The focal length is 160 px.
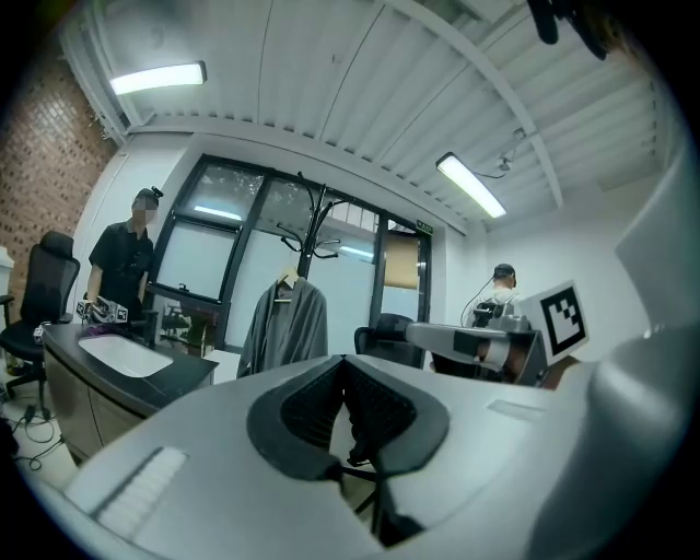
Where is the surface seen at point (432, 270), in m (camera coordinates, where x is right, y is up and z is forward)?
(1.321, 0.124, 2.349)

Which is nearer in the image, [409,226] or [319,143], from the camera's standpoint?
[319,143]

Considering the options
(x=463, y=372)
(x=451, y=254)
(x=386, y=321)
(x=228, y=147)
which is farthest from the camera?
(x=451, y=254)

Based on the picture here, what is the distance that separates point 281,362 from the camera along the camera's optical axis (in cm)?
45.2

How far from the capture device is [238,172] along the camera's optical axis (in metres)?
1.576

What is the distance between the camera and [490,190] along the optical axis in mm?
1228

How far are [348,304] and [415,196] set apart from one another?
167.7cm

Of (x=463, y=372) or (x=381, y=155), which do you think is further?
(x=381, y=155)

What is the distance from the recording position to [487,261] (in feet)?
6.920

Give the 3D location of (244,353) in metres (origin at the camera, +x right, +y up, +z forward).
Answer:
(-0.450, -0.334, 0.630)

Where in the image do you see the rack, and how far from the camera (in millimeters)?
(311, 224), 704 millimeters

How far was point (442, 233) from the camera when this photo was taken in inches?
90.39

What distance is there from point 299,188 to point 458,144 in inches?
73.51

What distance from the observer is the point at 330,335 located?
69.96 inches

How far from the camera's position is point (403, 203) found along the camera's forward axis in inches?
81.05

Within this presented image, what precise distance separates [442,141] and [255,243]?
2.213m

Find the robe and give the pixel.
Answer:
[286, 327]

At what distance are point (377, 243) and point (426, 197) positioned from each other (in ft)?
3.202

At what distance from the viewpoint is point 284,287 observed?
64.3 cm
